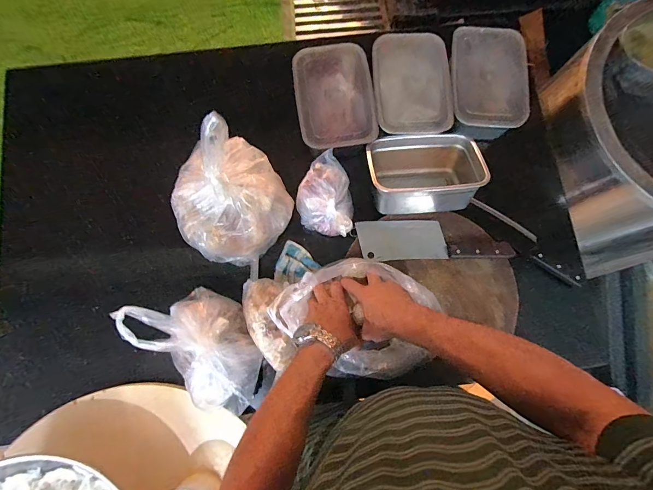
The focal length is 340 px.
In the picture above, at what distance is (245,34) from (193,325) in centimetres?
148.7

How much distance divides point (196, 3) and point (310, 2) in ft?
1.702

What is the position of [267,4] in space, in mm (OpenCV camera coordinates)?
(-273, -1111, 1564)

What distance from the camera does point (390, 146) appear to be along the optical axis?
0.672 m

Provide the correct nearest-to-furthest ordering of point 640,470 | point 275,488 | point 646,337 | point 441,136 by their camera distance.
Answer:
1. point 640,470
2. point 275,488
3. point 441,136
4. point 646,337

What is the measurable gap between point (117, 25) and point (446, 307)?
1.844 metres

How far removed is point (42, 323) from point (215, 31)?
1426 mm

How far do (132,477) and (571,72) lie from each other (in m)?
1.184

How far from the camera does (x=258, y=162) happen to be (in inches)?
26.11

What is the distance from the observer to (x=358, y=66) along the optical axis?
2.191 feet

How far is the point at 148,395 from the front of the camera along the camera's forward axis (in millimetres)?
601

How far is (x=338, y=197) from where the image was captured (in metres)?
0.637

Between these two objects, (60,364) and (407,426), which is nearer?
(407,426)

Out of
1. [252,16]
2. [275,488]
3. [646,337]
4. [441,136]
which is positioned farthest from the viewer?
[252,16]

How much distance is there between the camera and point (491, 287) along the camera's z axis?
0.650 m

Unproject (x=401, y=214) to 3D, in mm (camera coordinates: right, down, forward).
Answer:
(150, -61, 672)

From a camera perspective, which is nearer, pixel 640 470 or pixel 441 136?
pixel 640 470

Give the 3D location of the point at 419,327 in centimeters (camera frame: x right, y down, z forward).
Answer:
(12.9, 11.4, 46.9)

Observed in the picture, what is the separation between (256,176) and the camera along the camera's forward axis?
0.617m

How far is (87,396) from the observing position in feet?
2.027

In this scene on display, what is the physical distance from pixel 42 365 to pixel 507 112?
1.053 meters

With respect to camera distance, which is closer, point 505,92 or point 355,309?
point 355,309

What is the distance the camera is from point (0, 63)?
5.010 feet
